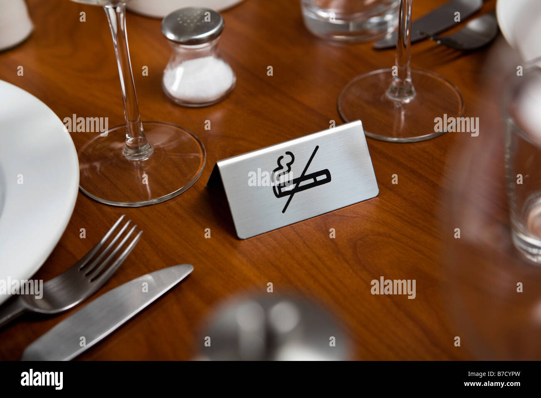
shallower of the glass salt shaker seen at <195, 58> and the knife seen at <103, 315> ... The knife
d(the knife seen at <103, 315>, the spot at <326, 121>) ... 20.3 cm
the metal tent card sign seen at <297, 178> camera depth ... 47.7 cm
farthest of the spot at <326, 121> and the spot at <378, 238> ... The spot at <326, 121>
